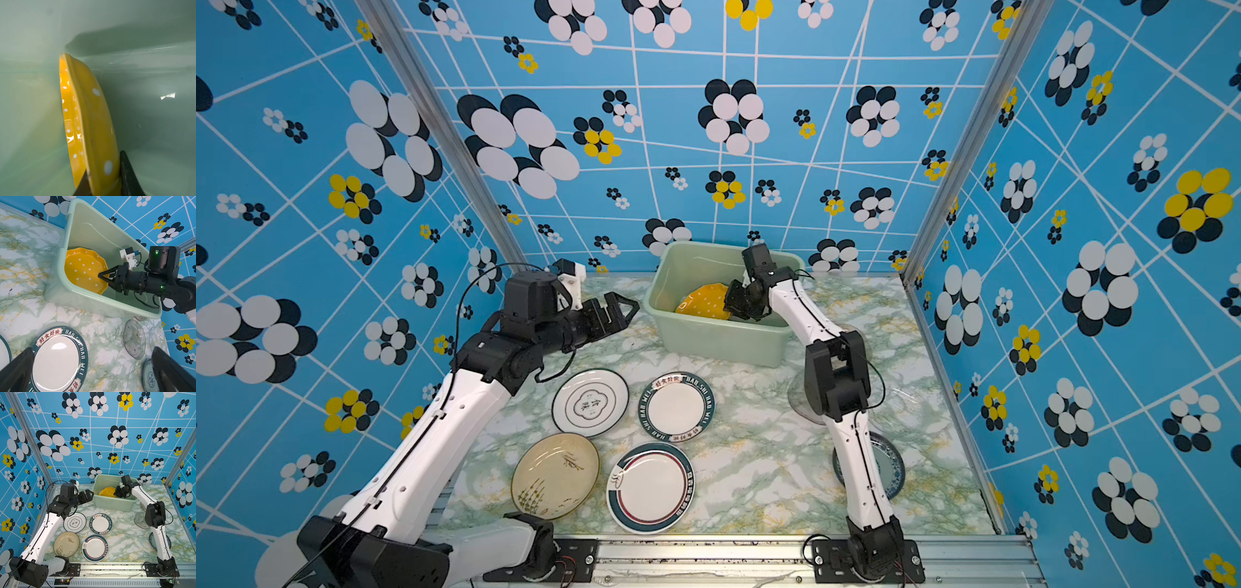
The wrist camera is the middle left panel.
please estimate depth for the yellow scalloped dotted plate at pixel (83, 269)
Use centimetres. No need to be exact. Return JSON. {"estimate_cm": 42}
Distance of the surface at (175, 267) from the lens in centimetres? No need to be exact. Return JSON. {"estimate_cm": 29}
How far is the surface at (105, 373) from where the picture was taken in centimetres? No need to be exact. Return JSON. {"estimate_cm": 44}
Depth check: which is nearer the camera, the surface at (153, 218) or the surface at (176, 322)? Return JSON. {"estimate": "surface at (153, 218)"}
